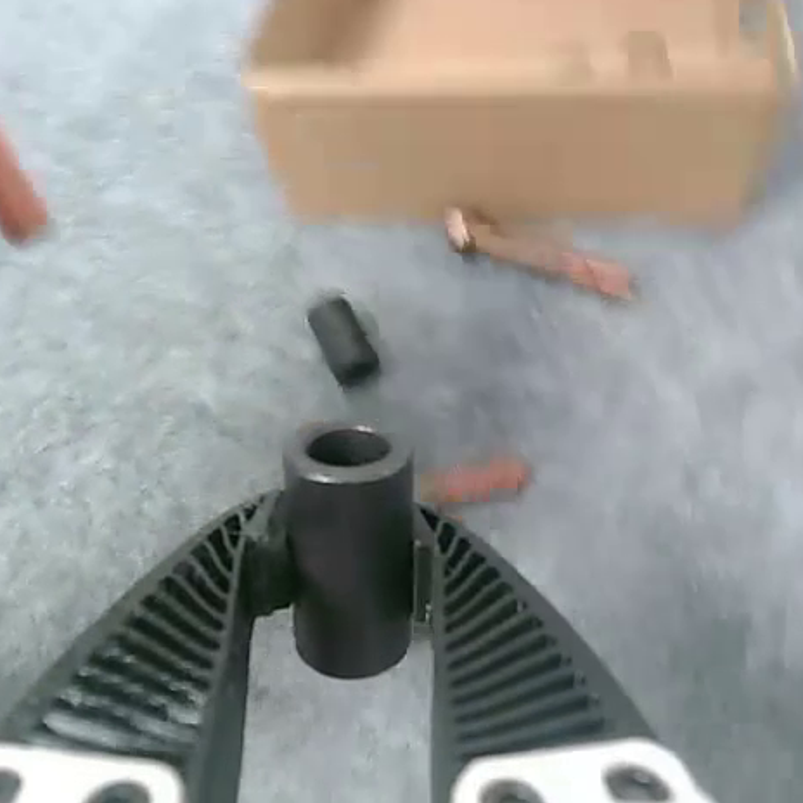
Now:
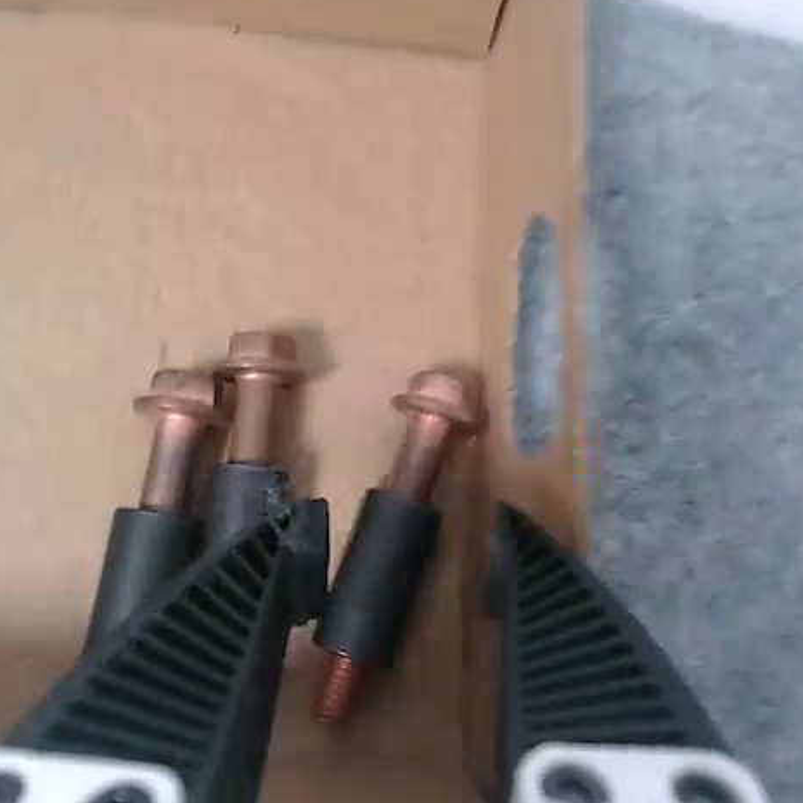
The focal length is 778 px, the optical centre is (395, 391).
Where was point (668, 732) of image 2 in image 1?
on the gripper
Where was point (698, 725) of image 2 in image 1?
on the gripper
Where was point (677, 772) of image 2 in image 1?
on the gripper
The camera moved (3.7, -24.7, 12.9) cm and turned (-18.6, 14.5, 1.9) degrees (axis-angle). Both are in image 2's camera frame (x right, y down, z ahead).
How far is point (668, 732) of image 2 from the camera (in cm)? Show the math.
In image 1: it moves with the camera, so can't triangulate
Depth ≈ 8.2 cm
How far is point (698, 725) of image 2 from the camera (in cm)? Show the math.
In image 1: it moves with the camera, so can't triangulate
Depth ≈ 8.2 cm
